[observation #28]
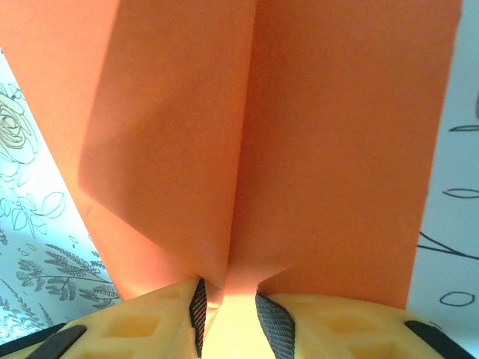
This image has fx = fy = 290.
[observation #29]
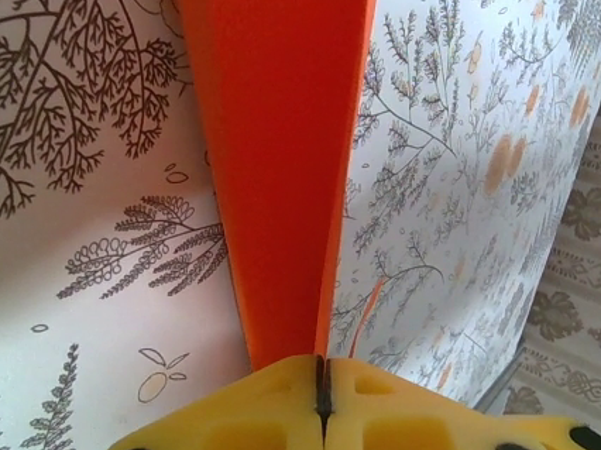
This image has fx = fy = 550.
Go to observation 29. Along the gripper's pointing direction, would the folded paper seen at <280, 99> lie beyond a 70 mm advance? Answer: No
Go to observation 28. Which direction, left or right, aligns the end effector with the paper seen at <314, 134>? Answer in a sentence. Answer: I'm going with right.
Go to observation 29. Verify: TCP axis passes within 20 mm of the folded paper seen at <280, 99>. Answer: No
